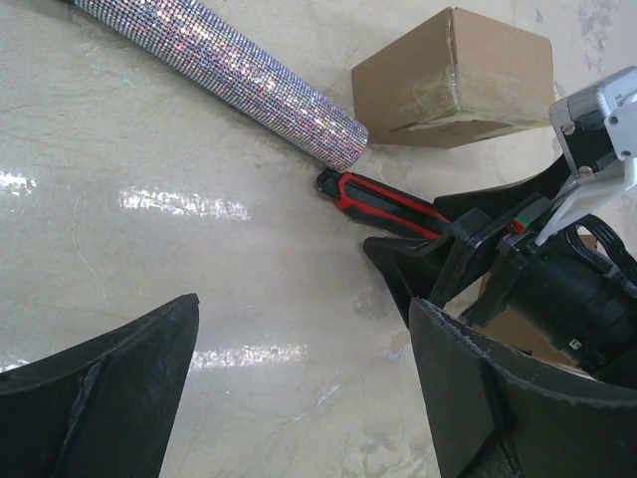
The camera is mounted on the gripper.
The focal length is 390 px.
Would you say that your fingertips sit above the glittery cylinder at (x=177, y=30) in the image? nope
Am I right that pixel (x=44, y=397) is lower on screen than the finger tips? yep
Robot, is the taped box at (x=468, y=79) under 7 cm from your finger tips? nope
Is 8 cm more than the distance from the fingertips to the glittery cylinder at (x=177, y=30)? nope
